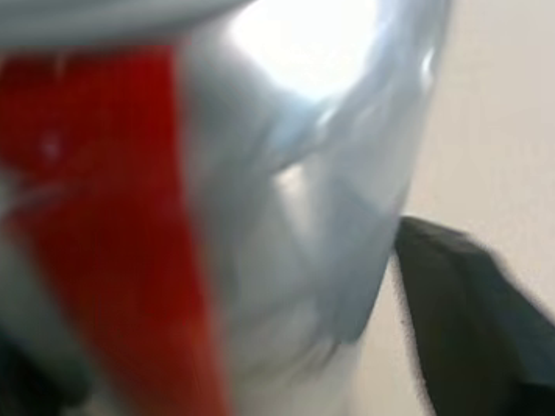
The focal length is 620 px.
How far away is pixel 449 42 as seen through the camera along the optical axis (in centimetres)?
20.6

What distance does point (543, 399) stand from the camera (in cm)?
8.4

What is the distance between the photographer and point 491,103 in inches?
7.59

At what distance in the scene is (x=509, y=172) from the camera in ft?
0.587

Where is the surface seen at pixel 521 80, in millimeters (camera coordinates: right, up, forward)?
(74, 39, 201)

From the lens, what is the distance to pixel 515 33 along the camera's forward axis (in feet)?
0.696

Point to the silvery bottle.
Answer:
(159, 158)

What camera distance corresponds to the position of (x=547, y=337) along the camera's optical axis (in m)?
0.092

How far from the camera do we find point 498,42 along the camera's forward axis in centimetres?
20.9

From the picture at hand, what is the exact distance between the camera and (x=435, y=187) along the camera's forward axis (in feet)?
0.563

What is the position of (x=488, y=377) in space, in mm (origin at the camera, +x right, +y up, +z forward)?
(29, -24, 90)
